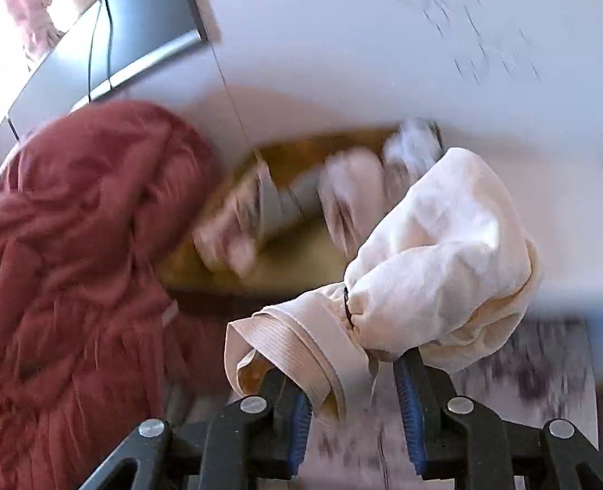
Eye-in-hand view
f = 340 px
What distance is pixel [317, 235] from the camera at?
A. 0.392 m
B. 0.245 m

A.

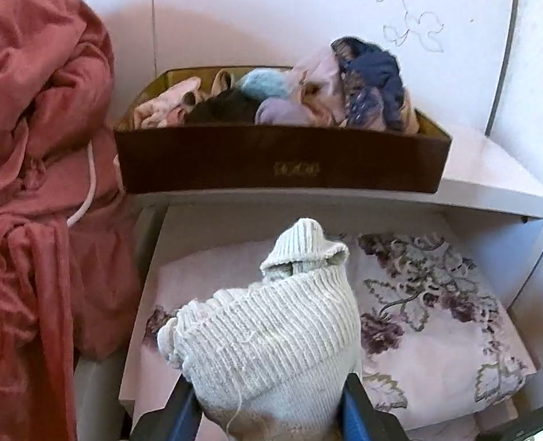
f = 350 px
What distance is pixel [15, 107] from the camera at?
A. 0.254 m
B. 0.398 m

A.

